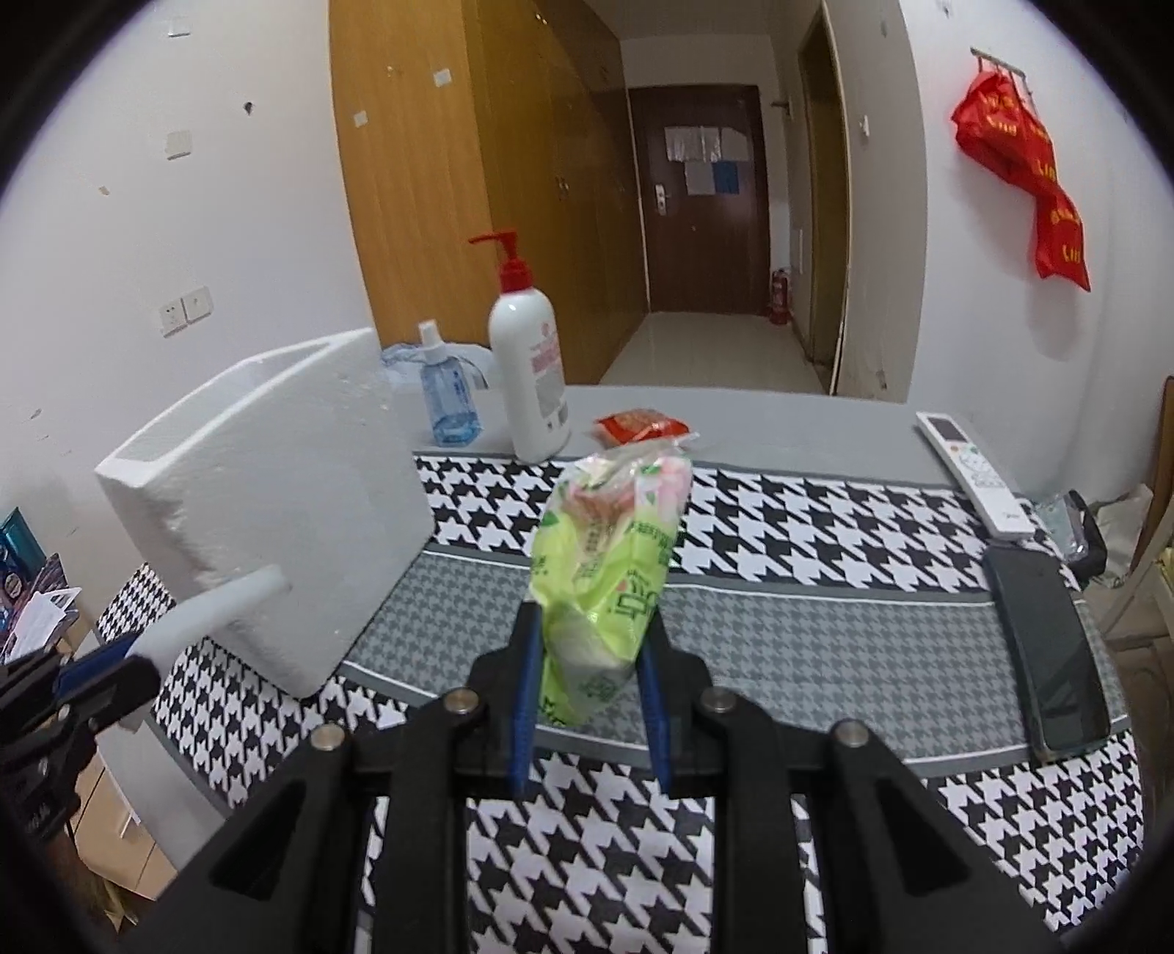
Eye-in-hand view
[request] Sorting items by how far they are from the camera, farthest first, does the small blue spray bottle at pixel (445, 400) come after the white remote control?
[A] yes
[B] no
[reply] [B] no
[request] If every pixel's y is replaced by the image height minus y, which side of the small blue spray bottle at pixel (445, 400) does the white remote control land on, right or left?
[A] right
[B] left
[reply] [A] right
[request] Tap the small blue spray bottle at pixel (445, 400) on its left side, camera view. Does the small blue spray bottle at pixel (445, 400) end up farther or closer, relative to the white remote control?
[A] farther
[B] closer
[reply] [B] closer
[request] If the small blue spray bottle at pixel (445, 400) and the white remote control swapped places, would the small blue spray bottle at pixel (445, 400) end up farther from the camera than it is now?
[A] yes
[B] no
[reply] [B] no
